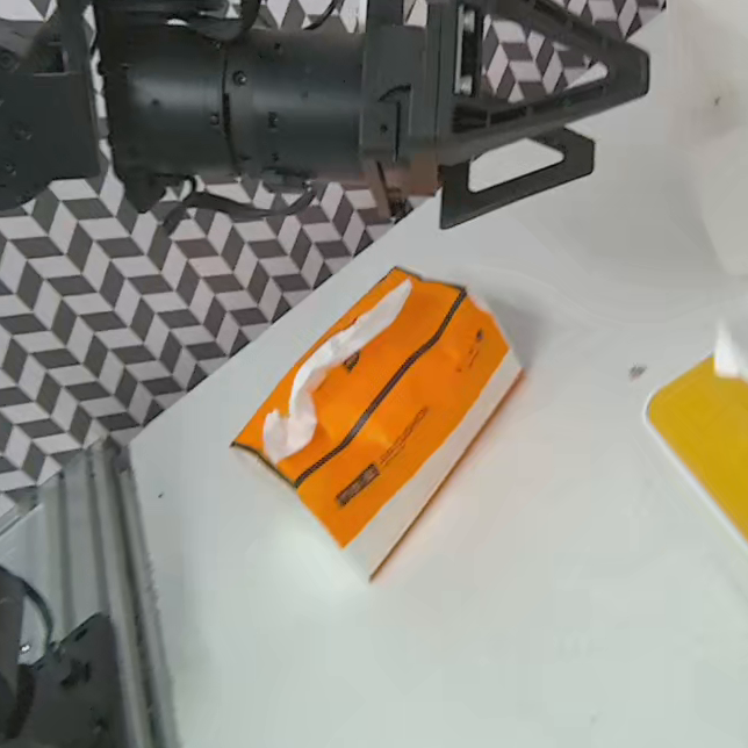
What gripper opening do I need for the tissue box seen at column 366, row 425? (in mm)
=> 103 mm
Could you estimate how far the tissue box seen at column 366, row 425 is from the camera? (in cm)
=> 42.7 cm
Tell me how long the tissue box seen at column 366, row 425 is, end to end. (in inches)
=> 5.8 in
